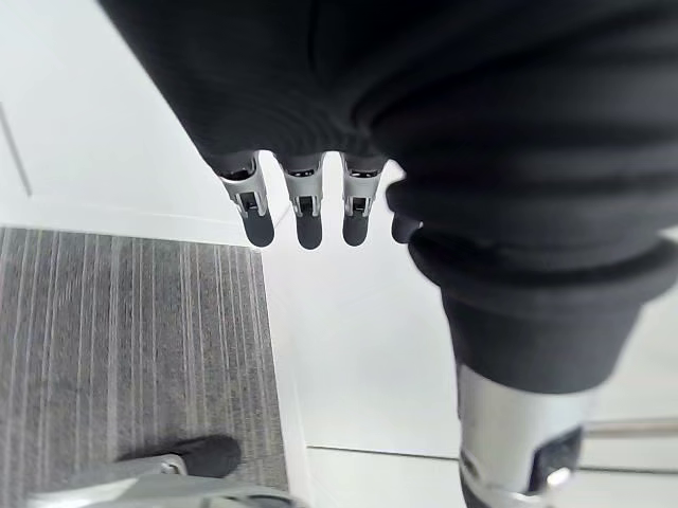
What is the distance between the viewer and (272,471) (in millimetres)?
534

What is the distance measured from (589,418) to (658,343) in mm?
57

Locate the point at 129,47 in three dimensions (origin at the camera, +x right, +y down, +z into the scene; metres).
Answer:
(-0.043, -0.043, 0.063)

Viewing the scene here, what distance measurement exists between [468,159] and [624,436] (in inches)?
8.02

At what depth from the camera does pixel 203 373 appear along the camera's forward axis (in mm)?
532

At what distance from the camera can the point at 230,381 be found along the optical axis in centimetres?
54.8

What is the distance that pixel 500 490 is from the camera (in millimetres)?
94

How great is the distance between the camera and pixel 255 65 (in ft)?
0.20

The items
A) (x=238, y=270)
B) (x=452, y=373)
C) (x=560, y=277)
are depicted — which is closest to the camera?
(x=560, y=277)

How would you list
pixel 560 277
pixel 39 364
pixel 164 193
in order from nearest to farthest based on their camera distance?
pixel 560 277, pixel 39 364, pixel 164 193

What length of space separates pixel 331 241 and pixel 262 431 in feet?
1.14

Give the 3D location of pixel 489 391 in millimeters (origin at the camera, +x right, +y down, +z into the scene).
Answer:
(34, 31, 77)

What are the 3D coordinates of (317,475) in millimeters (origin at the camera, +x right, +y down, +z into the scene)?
(-51, 336, 507)

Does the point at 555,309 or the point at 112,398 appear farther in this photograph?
the point at 112,398

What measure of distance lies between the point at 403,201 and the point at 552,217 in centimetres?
3.0

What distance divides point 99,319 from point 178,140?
0.975 feet

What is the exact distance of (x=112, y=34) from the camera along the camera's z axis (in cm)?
27.6

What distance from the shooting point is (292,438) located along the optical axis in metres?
0.55

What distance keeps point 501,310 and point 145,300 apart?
0.58 meters

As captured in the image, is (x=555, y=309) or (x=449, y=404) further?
(x=449, y=404)

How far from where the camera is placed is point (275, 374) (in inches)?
23.13

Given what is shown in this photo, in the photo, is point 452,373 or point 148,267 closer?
point 452,373

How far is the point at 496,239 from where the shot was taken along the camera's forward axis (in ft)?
0.20
